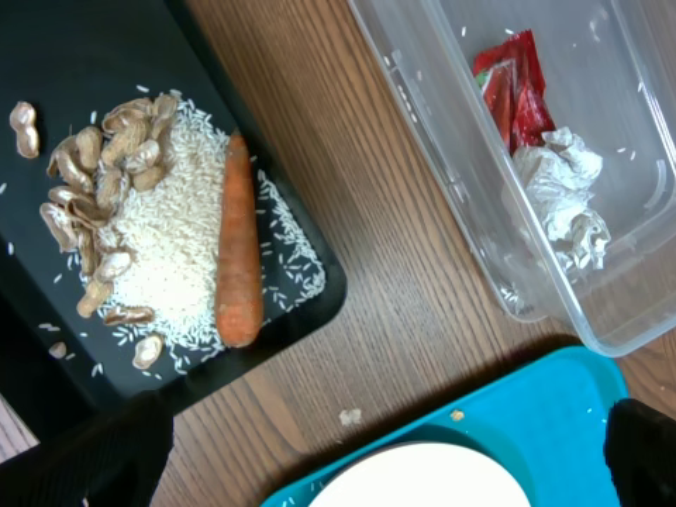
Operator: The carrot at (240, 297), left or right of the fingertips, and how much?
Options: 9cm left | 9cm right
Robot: 9cm left
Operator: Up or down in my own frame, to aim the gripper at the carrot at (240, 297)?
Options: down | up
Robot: down
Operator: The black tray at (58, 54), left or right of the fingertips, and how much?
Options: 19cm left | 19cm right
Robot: 19cm left
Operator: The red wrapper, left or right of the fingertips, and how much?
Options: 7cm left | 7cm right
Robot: 7cm right
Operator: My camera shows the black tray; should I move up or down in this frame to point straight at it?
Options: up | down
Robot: up
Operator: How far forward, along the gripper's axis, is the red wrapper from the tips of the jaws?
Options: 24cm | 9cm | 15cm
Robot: 24cm
